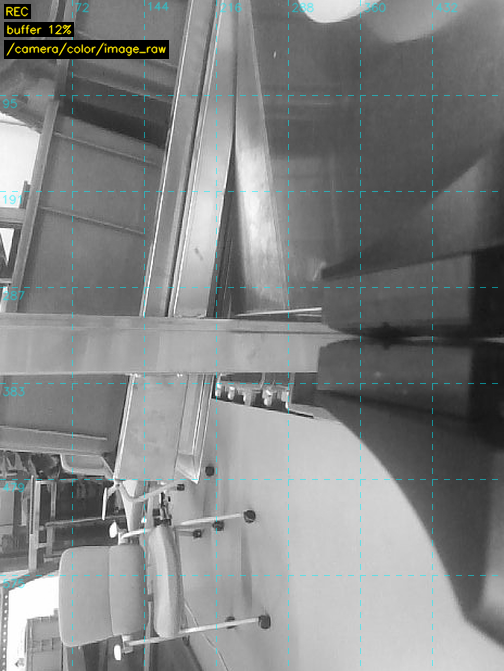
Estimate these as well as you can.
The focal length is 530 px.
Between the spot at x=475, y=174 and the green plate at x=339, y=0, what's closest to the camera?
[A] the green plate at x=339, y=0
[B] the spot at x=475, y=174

B

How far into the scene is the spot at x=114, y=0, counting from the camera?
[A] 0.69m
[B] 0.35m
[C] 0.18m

A

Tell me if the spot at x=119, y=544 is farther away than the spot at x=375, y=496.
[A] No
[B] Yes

B

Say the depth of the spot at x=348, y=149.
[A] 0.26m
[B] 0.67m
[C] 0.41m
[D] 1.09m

C

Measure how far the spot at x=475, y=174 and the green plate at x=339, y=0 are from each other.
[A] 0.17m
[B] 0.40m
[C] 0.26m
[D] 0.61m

B

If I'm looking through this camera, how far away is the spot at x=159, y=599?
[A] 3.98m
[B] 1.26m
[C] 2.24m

C

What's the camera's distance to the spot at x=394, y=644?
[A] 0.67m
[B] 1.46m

B

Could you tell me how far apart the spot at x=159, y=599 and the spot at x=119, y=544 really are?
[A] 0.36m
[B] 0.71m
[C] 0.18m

A

